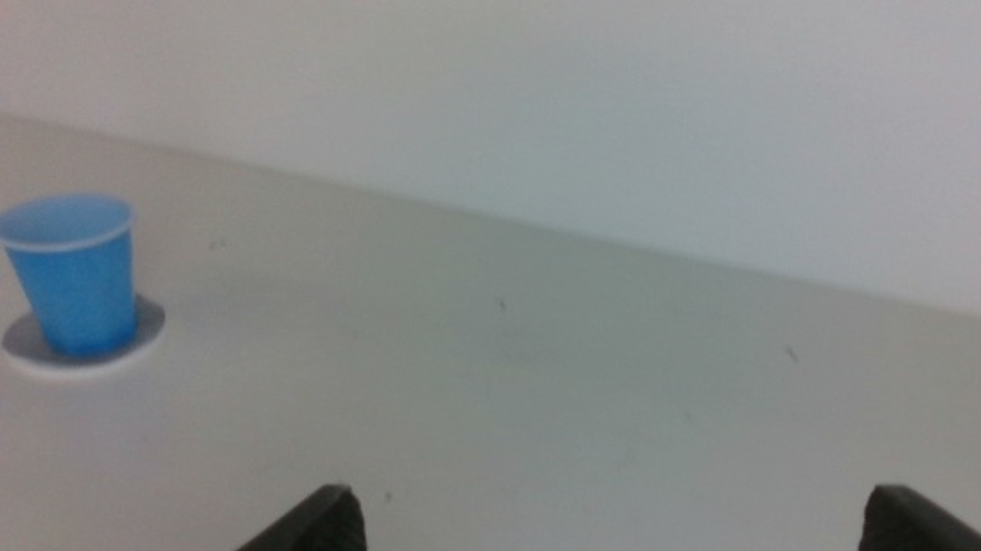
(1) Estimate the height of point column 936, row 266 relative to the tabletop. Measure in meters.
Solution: 0.035
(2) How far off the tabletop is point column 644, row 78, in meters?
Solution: 0.139
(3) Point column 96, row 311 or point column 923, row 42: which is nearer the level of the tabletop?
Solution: point column 96, row 311
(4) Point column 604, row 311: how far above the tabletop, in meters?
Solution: 0.000
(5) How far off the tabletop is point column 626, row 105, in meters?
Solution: 0.116
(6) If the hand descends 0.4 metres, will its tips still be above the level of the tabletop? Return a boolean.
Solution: false
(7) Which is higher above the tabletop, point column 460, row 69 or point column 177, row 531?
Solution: point column 460, row 69
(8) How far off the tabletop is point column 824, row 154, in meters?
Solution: 0.106
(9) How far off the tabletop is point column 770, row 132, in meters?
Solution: 0.115
